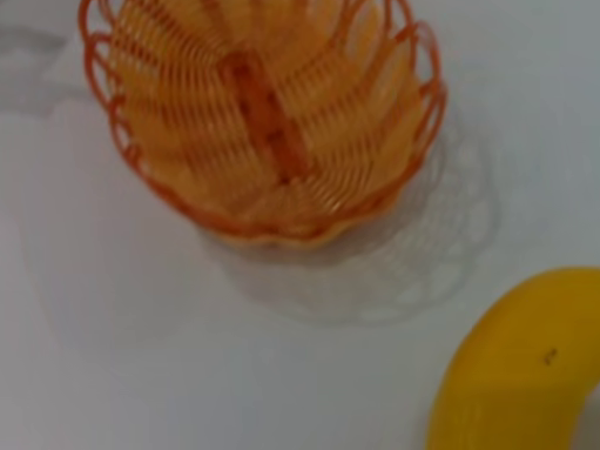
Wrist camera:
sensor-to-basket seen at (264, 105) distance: 30.0 cm
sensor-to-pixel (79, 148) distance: 30.4 cm
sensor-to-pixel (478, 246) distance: 25.9 cm
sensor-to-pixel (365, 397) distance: 23.1 cm
